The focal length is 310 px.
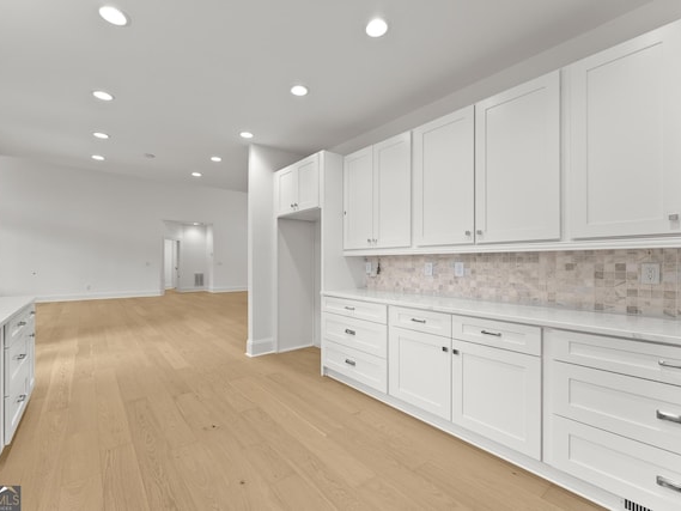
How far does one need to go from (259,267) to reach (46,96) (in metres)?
2.72

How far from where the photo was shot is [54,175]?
7.50 meters

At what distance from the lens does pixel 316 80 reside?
2.67 metres

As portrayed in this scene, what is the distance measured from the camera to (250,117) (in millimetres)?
3356

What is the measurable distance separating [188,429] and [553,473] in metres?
2.30

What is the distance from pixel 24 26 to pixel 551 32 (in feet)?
11.5

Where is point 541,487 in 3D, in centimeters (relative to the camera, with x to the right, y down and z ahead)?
(107, 124, 171)

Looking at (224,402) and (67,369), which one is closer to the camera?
(224,402)

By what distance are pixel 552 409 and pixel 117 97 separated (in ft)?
14.0

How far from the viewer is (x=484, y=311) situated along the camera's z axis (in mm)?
1985

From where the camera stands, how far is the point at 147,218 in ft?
28.7

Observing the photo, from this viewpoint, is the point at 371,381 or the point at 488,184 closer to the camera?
the point at 488,184

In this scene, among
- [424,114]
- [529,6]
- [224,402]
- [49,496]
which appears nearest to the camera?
[49,496]

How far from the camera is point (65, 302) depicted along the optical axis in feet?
24.4

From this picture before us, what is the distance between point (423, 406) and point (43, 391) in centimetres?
330

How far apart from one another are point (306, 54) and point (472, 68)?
51.6 inches

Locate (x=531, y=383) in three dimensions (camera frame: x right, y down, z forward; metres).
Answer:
(1.06, 0.72, 1.78)

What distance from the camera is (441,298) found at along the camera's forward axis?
270 centimetres

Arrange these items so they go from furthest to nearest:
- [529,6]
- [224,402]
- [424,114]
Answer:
1. [424,114]
2. [224,402]
3. [529,6]

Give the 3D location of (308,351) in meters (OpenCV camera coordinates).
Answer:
(-0.44, 1.27, 4.11)

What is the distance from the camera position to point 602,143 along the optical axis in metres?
1.77

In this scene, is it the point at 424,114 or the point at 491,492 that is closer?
the point at 491,492

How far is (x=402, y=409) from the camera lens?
251cm
